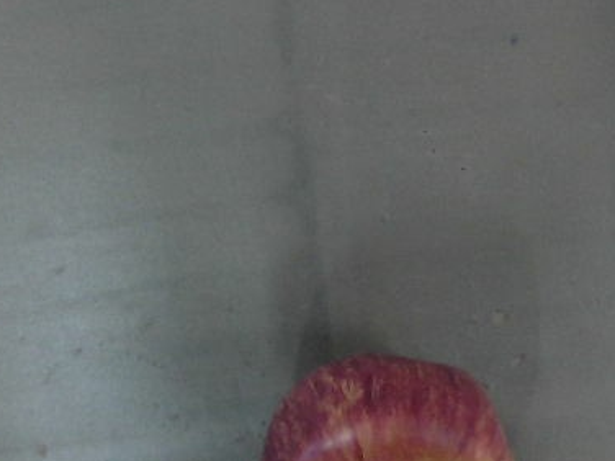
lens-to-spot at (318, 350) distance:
0.22m
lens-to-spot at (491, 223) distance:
0.21m
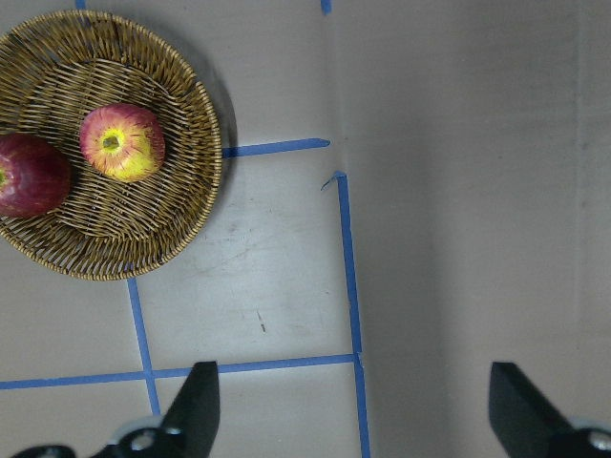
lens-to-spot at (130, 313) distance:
0.49m
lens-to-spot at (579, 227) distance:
0.46m
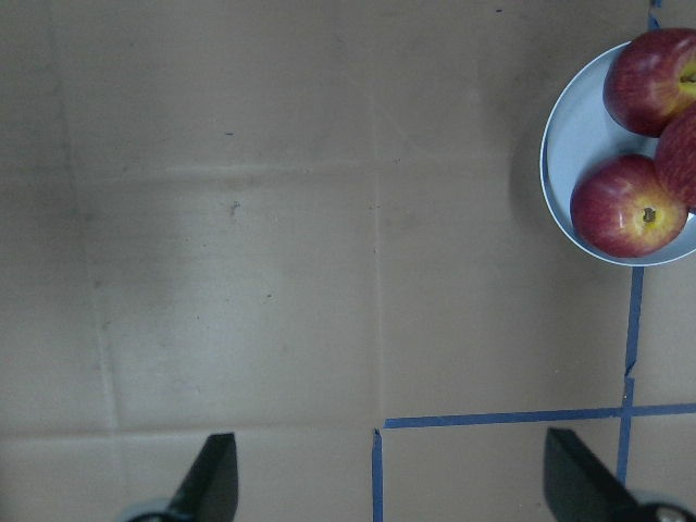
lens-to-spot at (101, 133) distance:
0.41m
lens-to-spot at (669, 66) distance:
0.34m
